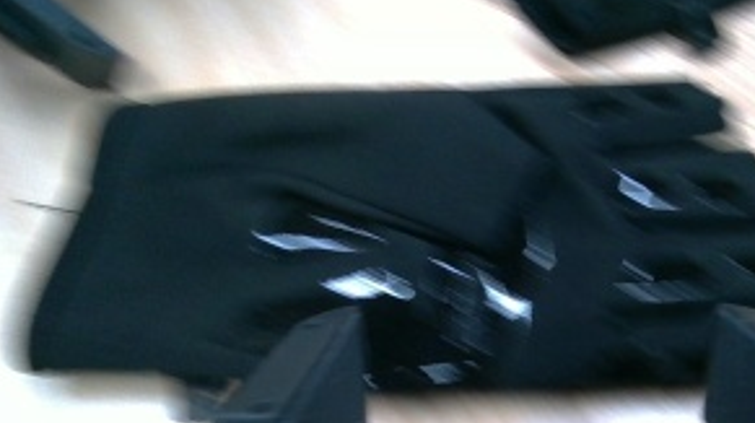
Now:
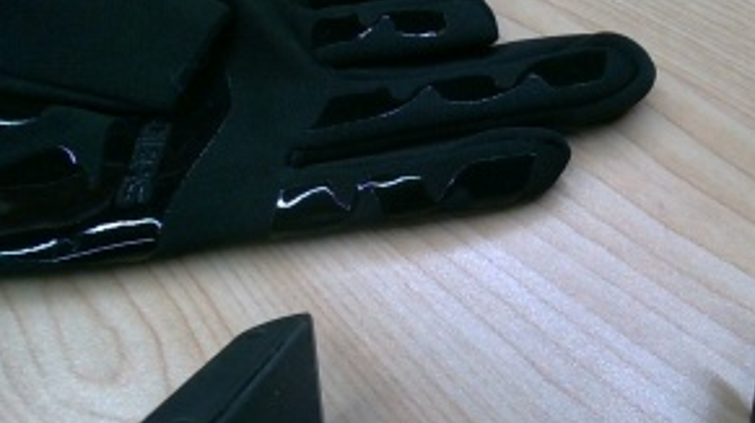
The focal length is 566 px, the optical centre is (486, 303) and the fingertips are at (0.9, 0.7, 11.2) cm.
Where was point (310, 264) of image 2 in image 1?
[605, 412]
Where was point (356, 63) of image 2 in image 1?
[656, 224]
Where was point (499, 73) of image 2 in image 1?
out of view
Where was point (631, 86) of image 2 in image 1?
out of view
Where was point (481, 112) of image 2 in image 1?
out of view
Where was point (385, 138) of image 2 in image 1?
[689, 302]
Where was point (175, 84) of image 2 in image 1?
[492, 224]
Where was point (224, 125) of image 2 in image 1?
[548, 276]
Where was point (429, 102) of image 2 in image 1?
[726, 271]
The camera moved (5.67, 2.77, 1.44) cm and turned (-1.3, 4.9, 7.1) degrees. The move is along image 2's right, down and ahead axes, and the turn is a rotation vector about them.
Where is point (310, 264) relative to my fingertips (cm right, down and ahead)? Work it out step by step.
In image 1: (605, 412)
Lens distortion: small
With the camera's turn undone = (605, 412) rotated by (1.3, -4.9, -7.1) degrees = (566, 385)
Shift in x = 566 - 310 = 256 px
Pixels from centre = 566 - 486 = 80 px
Depth = (focal length · move right - pixels from centre · move ahead) / shift = (566 · 5.67 - 80 · 1.44) / 256 = (3209.22 - 115.2) / 256 = 3094.02 / 256 = 12.1 cm
Right of the camera = (x - centre x) · depth / focal length = (310 - 486) · 12.1 / 566 = -3.8 cm
Down from the camera = (y - centre y) · depth / focal length = (264 - 303) · 12.1 / 566 = -0.8 cm
From the fingertips = (right, down, depth) - fingertips = (-3.8, -0.8, 12.1) - (0.9, 0.7, 11.2) = (-4.7, -1.5, 0.9) cm
Between the fingers? maybe
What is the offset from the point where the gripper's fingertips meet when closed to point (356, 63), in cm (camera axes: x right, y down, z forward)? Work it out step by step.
In image 1: (656, 224)
Lens distortion: small
With the camera's turn undone = (656, 224) rotated by (1.3, -4.9, -7.1) degrees = (594, 196)
Shift in x = 594 - 356 = 238 px
Pixels from centre = 594 - 486 = 108 px
Depth = (focal length · move right - pixels from centre · move ahead) / shift = (566 · 5.67 - 108 · 1.44) / 238 = (3209.22 - 155.52) / 238 = 3053.7 / 238 = 12.8 cm
Right of the camera = (x - centre x) · depth / focal length = (356 - 486) · 12.8 / 566 = -2.9 cm
Down from the camera = (y - centre y) · depth / focal length = (63 - 303) · 12.8 / 566 = -5.4 cm
From the fingertips = (right, down, depth) - fingertips = (-2.9, -5.4, 12.8) - (0.9, 0.7, 11.2) = (-3.8, -6.1, 1.6) cm
Between the fingers? no
